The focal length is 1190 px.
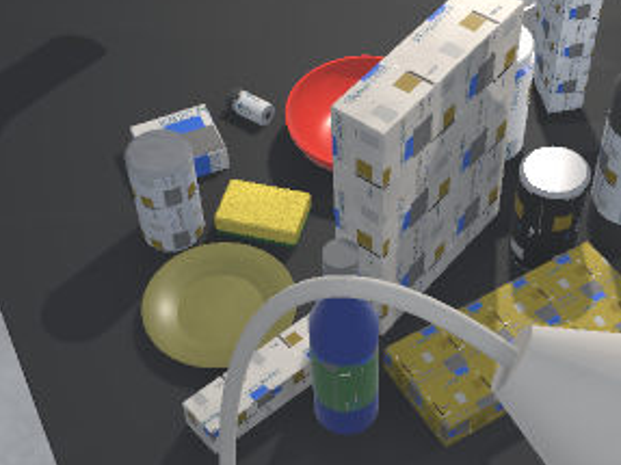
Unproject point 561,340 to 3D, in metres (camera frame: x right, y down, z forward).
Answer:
(0.128, 0.056, 0.613)

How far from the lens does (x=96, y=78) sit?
1427mm

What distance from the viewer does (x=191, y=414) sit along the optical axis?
3.547 ft

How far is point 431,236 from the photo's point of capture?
114.7cm

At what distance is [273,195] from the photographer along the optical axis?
126.0cm

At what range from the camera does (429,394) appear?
3.560ft

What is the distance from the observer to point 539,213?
3.741 ft

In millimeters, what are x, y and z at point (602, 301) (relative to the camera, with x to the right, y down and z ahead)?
(278, 67, 1144)

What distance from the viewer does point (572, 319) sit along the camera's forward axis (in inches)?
44.59

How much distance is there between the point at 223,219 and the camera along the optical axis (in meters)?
1.24

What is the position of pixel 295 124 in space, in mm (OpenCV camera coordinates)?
(-17, -118, 1325)

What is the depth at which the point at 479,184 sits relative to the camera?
118.0 centimetres
